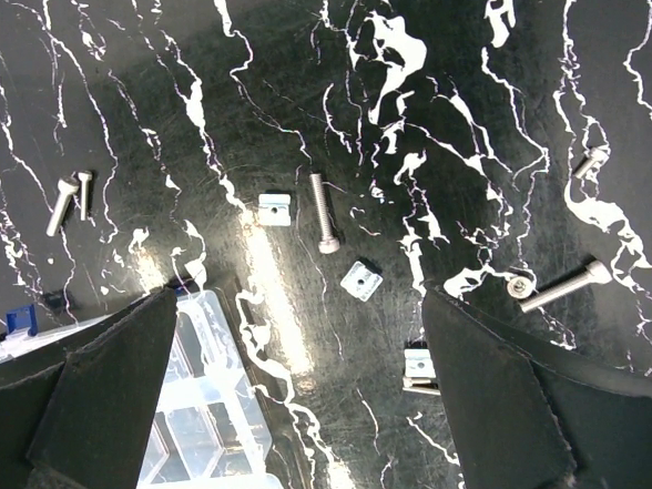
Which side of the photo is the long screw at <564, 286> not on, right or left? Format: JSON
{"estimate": "left"}
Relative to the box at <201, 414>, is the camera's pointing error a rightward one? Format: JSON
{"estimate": "yes"}
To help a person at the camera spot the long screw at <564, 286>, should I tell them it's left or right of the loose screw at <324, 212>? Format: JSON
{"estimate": "right"}
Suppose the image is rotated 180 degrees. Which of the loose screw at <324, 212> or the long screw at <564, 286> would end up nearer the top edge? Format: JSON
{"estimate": "the long screw"}
